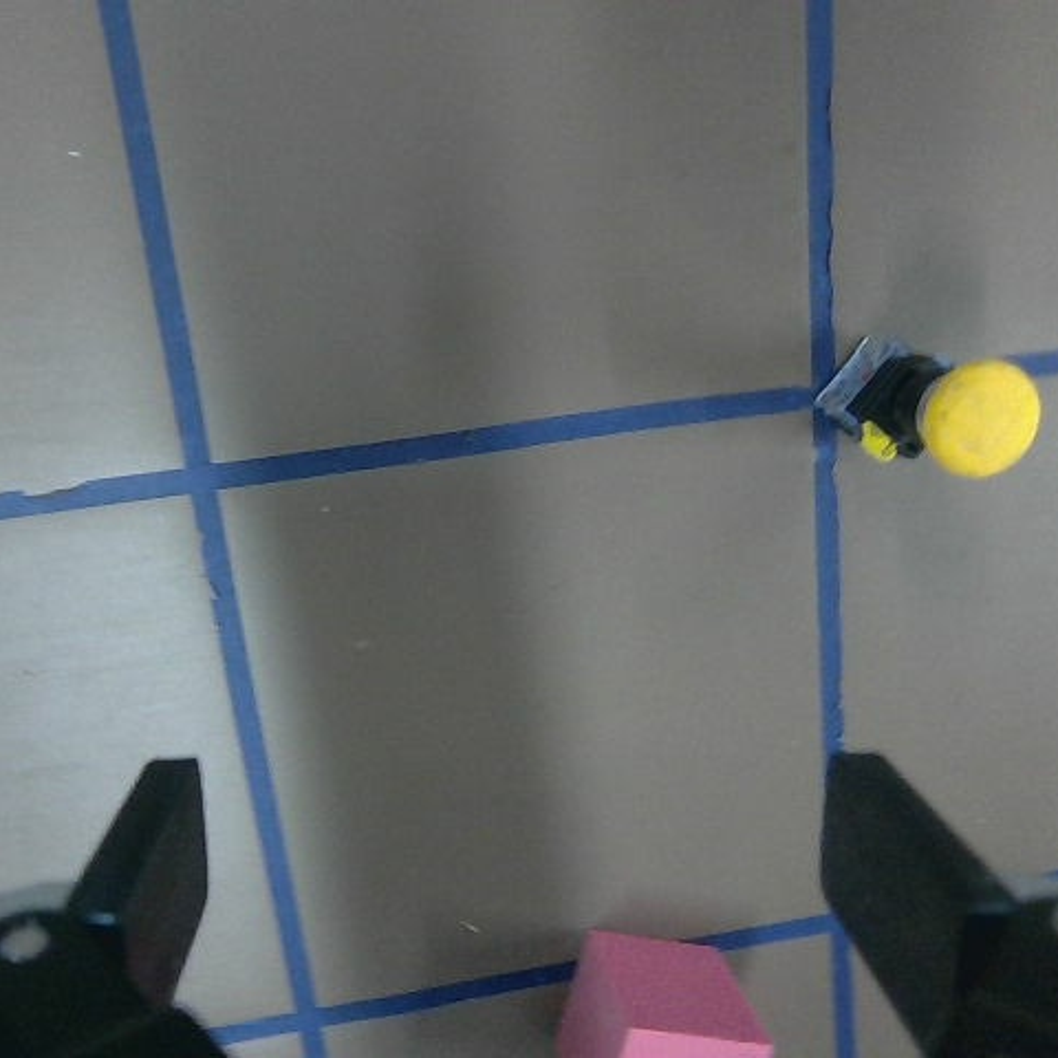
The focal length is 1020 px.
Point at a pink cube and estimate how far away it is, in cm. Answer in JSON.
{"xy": [649, 997], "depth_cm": 39.2}
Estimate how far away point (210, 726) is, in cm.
38.2
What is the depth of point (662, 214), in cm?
35.7
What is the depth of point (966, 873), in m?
0.10
